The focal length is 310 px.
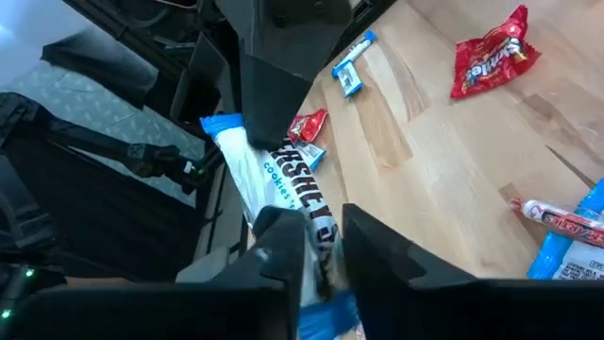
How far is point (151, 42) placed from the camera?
56.7 centimetres

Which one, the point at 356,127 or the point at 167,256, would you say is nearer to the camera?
the point at 356,127

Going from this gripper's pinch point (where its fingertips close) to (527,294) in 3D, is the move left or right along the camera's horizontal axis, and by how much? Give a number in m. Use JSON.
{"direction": "right", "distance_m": 0.016}

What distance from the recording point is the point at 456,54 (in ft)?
1.077

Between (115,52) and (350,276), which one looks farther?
(115,52)

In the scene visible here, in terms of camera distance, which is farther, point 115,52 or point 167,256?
point 115,52

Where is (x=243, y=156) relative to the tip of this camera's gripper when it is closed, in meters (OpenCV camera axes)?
(-0.031, -0.023, 0.003)

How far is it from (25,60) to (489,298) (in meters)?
3.358

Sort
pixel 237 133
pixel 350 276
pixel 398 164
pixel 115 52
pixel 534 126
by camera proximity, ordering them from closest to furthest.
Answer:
pixel 350 276 → pixel 237 133 → pixel 534 126 → pixel 398 164 → pixel 115 52

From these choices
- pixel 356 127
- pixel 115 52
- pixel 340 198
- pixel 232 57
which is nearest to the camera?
pixel 232 57

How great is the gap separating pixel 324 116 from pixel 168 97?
10.244 ft

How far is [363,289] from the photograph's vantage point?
0.272 feet

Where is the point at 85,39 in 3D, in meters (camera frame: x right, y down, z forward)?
(-1.972, -1.185, 2.784)

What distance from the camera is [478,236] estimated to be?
0.225 meters

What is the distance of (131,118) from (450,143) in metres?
3.152

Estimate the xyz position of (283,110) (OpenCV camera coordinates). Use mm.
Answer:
(-6, -22, 117)

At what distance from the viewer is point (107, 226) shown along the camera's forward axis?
229.1 centimetres

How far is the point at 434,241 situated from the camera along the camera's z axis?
0.249 meters

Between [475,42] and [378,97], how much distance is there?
12.7cm

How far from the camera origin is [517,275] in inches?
7.70

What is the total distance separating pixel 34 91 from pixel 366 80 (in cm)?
295.1

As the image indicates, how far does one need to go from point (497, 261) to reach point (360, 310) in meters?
0.170

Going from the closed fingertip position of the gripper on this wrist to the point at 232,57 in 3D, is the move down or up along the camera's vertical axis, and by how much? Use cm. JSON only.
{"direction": "up", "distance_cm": 7.4}

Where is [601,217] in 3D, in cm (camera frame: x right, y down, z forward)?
(17.1, 2.8, 17.2)

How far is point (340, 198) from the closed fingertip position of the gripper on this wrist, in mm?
254

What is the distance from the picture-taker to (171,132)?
3087mm

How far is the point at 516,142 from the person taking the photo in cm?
24.1
